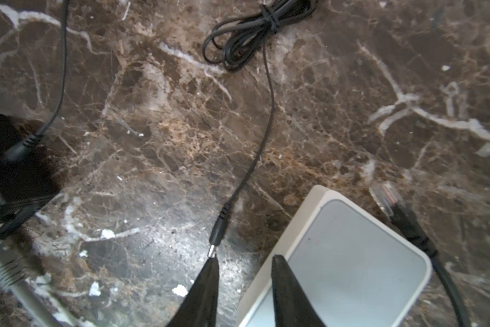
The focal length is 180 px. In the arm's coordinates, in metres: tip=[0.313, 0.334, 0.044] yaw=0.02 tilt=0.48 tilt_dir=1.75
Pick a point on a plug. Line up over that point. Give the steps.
Plug: pixel (216, 232)
Going straight down, the gripper lands at: (247, 242)
Offset right in the picture ≈ -0.021 m
Offset up in the picture ≈ 0.006 m
Picture right, in the arm's axes = (cos(yaw), sin(yaw)) = (cos(0.02), sin(0.02)) = (1.000, 0.020)
Picture up, in the arm's axes = (-sin(yaw), cos(yaw)) = (-0.020, 1.000)
Move = offset right × picture right + offset up × picture up = -0.021 × (1.000, 0.020) + 0.006 × (-0.020, 1.000) = (-0.021, 0.006) m
New position = tip + move = (0.313, 0.334) + (-0.021, 0.006) = (0.292, 0.340) m
Length of the move = √((-0.021)² + 0.006²) = 0.022 m
Lined up already (within 0.02 m)? 0.022 ≥ 0.02, so no
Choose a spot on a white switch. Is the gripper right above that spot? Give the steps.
White switch: pixel (337, 255)
Going straight down, the gripper lands at: (247, 242)
Offset right in the picture ≈ 0.050 m
Offset up in the picture ≈ 0.003 m
Picture right, in the arm's axes = (cos(yaw), sin(yaw)) = (cos(0.02), sin(0.02)) = (1.000, 0.020)
Picture up, in the arm's axes = (-sin(yaw), cos(yaw)) = (-0.020, 1.000)
Move = offset right × picture right + offset up × picture up = 0.050 × (1.000, 0.020) + 0.003 × (-0.020, 1.000) = (0.050, 0.004) m
New position = tip + move = (0.313, 0.334) + (0.050, 0.004) = (0.363, 0.338) m
Length of the move = √(0.050² + 0.004²) = 0.050 m
Lined up (within 0.02 m)? 0.050 ≥ 0.02, so no
